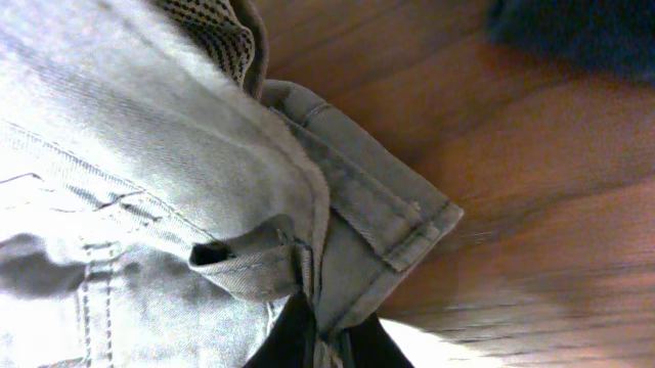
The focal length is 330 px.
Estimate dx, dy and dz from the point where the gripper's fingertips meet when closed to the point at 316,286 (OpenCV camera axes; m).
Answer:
(-0.002, -0.009, -0.012)

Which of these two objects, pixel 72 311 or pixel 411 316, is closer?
pixel 411 316

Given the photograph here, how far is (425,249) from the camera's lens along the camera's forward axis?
7.9 centimetres

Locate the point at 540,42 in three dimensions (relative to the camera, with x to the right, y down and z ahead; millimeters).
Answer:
(45, -29, 68)

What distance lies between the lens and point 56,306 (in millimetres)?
122

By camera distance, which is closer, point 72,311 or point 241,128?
point 241,128

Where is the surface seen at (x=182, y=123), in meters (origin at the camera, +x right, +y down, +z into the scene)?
(-0.038, -0.016, 0.088)

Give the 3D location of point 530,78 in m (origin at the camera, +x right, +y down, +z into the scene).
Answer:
(0.044, -0.022, 0.070)

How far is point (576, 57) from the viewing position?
67 mm

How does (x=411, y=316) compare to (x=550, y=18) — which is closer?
(x=550, y=18)

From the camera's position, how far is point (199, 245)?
0.10 m

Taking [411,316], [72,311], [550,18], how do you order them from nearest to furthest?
[550,18], [411,316], [72,311]

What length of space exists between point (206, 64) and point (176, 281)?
70 mm

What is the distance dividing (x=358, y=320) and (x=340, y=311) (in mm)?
10

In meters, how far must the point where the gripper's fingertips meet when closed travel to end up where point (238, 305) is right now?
0.03

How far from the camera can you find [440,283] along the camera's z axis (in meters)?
0.09

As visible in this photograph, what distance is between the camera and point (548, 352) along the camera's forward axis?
0.265 ft

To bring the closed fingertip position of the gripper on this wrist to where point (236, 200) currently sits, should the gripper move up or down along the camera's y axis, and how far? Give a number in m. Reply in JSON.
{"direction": "up", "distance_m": 0.030}

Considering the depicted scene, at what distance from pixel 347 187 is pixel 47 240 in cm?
11.6

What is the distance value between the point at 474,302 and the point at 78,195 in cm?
12.2

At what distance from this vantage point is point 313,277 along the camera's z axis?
8.4 centimetres

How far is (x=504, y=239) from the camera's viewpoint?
0.08 m

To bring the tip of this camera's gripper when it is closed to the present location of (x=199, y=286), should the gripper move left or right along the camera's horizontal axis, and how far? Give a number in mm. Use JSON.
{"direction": "left", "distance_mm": 40}

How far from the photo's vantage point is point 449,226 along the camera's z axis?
0.08 m

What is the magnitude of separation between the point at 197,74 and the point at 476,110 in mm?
68

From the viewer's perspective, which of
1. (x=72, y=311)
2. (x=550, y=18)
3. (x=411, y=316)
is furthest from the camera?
(x=72, y=311)
